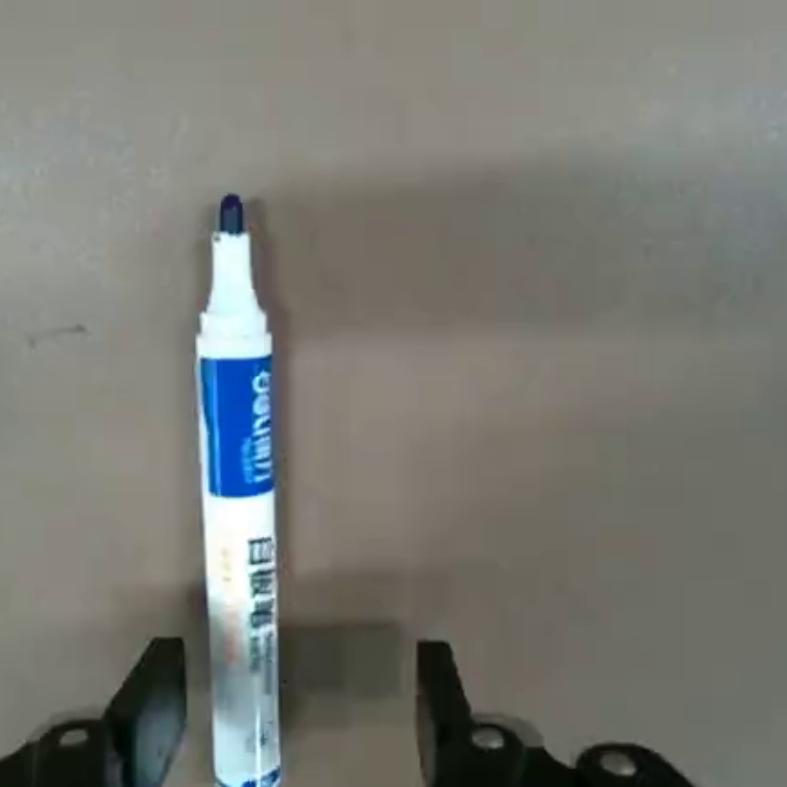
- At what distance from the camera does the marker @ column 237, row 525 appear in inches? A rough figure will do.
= 6
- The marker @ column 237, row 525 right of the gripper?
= No.
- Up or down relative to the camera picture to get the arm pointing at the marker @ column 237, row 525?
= up
